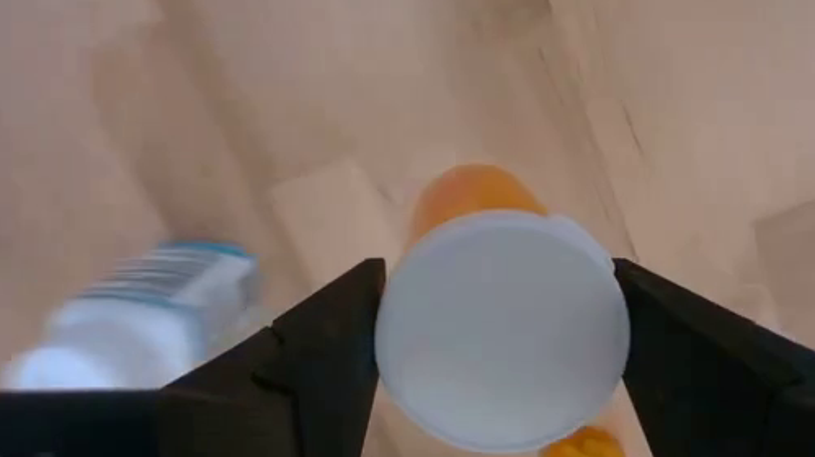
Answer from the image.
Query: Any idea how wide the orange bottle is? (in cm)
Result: The orange bottle: about 4.3 cm.
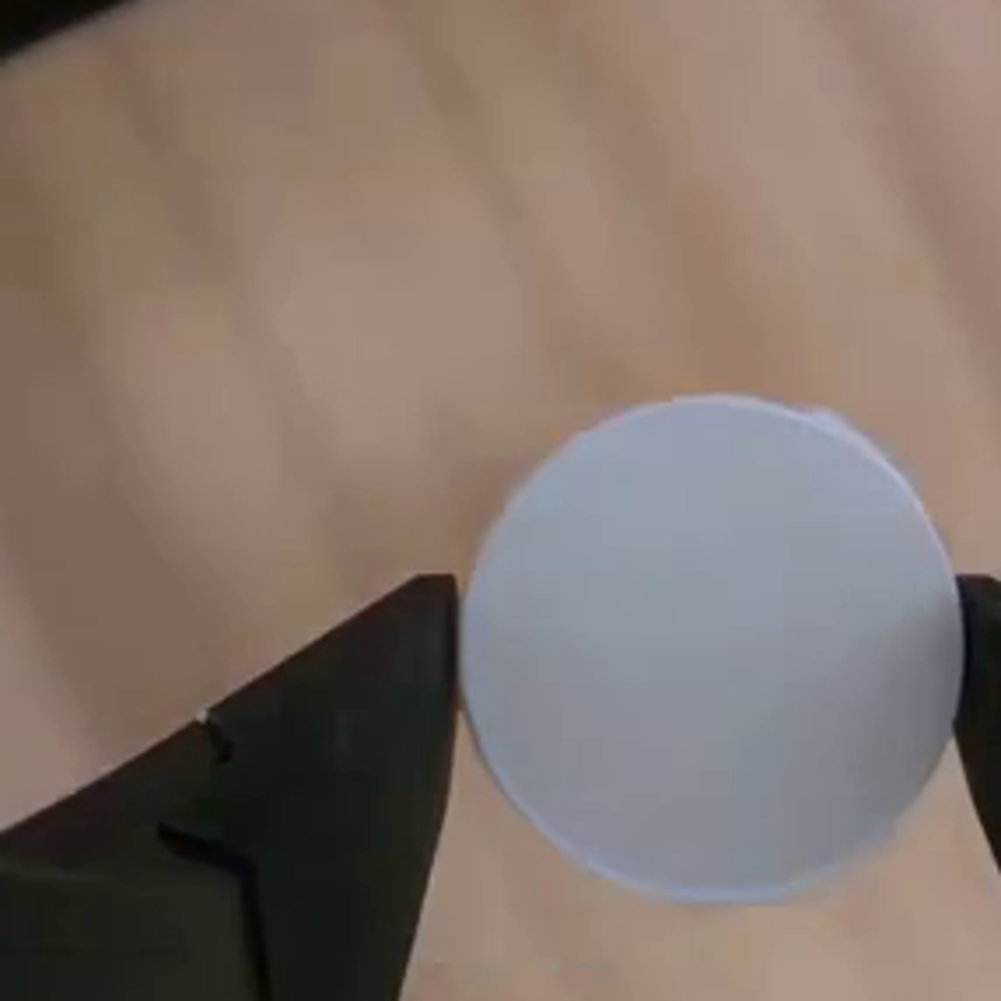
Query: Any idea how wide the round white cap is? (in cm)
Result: The round white cap: about 4.3 cm.
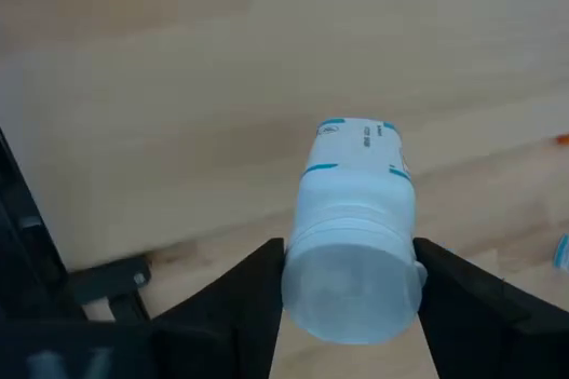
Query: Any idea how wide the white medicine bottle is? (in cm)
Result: The white medicine bottle: about 3.3 cm.
